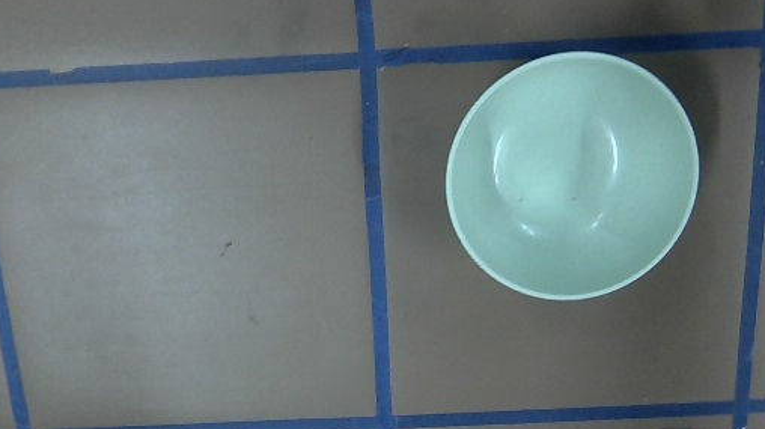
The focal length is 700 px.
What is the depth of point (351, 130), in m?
0.424
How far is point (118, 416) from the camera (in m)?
0.471
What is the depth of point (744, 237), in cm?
43.6
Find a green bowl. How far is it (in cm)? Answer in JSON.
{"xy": [574, 166], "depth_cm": 42.1}
